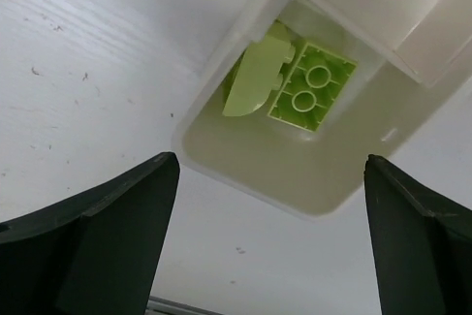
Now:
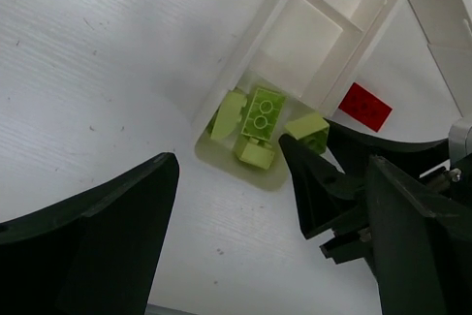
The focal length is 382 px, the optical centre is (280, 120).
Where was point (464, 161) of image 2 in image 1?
moved
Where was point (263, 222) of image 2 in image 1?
[305, 223]
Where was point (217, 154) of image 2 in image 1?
[232, 141]
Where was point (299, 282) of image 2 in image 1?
[347, 293]
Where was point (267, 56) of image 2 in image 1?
out of view
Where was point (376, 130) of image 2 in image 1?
out of view
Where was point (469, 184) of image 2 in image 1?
moved
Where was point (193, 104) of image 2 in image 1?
[203, 44]
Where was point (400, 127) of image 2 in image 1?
out of view
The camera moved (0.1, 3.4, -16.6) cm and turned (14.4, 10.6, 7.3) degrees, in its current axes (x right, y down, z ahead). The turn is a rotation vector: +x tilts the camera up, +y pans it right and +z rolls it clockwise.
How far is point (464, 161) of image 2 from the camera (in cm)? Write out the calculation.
Match in image 1: it moved, so can't triangulate
Depth by eye ≈ 16.8 cm
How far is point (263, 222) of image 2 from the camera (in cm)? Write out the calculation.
Match in image 1: (305, 223)
Lens distortion: small
With the camera's turn undone = (305, 223) rotated by (-14.4, -10.6, -7.3) degrees = (254, 336)
Disparity in y = 336 - 222 = 114 px
Pixels from centre = 336 - 120 = 216 px
Depth = (focal length × move down - pixels from centre × move ahead) / disparity = (382 × 3.4 - 216 × (-16.6)) / 114 = (1298.8 - (-3585.6)) / 114 = 4884.4 / 114 = 42.8 cm
